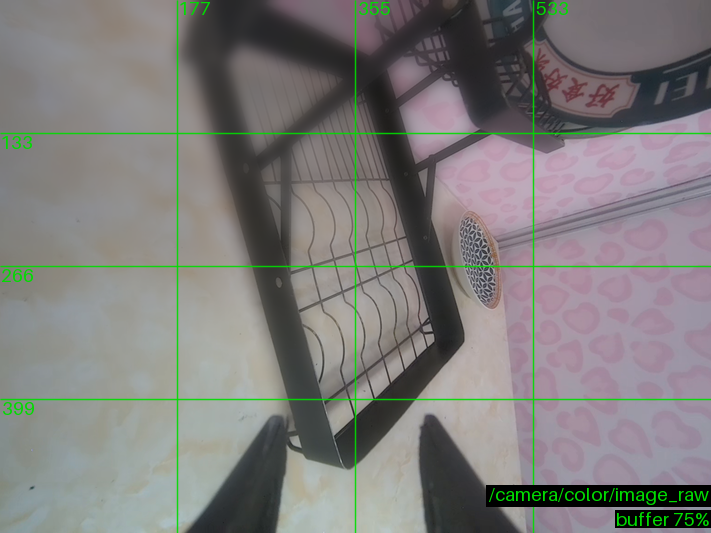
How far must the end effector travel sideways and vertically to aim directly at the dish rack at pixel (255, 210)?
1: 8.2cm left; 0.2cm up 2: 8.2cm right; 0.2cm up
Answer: 1
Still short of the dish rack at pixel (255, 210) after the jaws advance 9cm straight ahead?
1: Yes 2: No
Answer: 1
